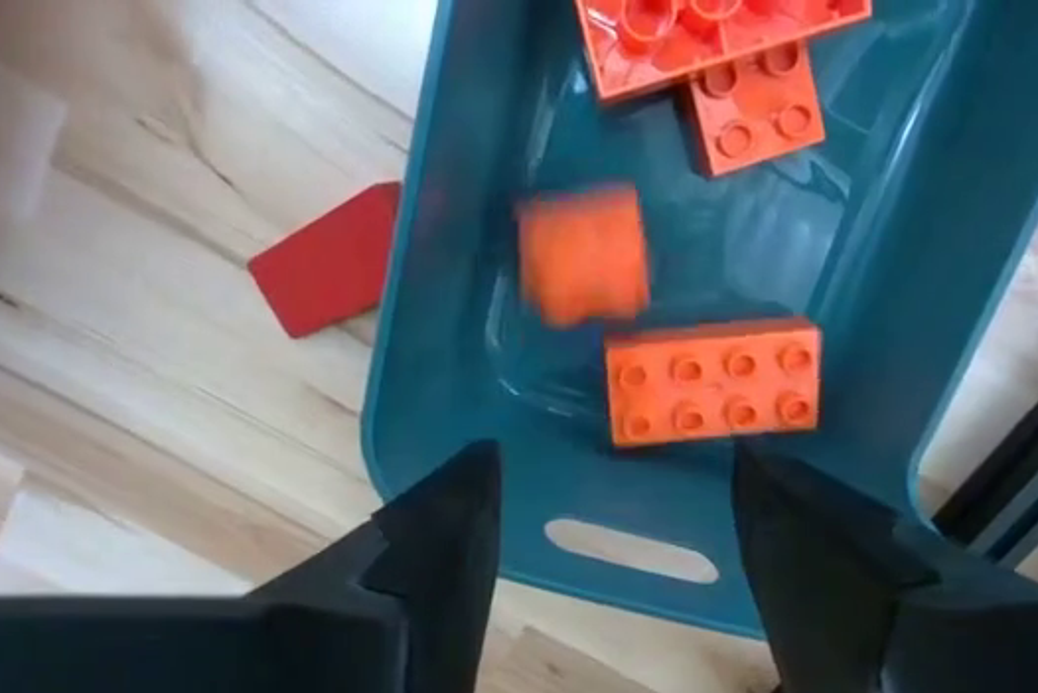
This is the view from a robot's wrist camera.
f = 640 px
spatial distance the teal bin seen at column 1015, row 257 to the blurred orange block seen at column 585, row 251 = 10.5cm
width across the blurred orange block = 3.5cm
